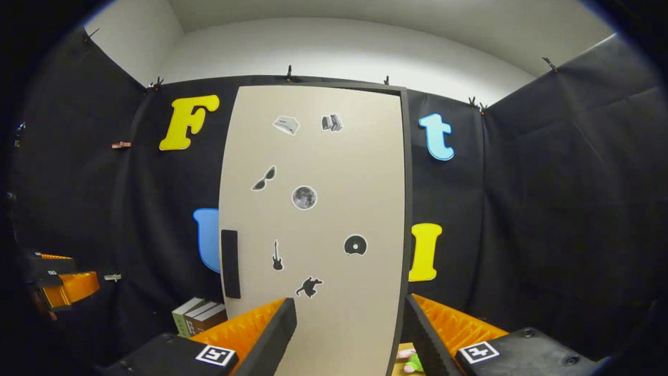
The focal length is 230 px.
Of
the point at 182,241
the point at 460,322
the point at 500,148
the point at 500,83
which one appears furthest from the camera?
the point at 500,83

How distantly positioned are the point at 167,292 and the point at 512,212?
56.46 inches

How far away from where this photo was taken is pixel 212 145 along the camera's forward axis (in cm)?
70.9

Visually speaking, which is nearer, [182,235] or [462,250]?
[182,235]

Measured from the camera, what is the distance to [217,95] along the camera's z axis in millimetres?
743

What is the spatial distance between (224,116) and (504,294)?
145.5 centimetres

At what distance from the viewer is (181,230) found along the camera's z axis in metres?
0.626

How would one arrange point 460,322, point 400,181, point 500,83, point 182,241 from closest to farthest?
point 460,322
point 400,181
point 182,241
point 500,83

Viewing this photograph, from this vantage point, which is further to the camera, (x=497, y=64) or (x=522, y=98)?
(x=497, y=64)

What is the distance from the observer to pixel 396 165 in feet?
1.363

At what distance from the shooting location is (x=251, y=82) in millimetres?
790

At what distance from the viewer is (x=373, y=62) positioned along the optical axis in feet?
3.374

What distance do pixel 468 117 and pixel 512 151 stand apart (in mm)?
367

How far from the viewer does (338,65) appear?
969mm

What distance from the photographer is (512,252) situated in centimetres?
75.6

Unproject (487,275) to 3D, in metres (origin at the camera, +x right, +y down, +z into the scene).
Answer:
(0.757, 0.482, 0.867)

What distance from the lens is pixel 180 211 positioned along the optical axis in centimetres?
63.7

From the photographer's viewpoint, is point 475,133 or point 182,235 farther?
point 475,133

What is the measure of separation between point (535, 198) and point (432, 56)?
115.4cm

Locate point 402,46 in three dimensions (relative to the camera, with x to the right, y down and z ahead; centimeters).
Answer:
(40.5, -100.3, 111.7)

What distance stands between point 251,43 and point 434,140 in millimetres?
1044

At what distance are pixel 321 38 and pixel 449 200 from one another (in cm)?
114.3

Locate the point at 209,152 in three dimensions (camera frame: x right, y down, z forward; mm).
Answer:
(-432, -143, 701)
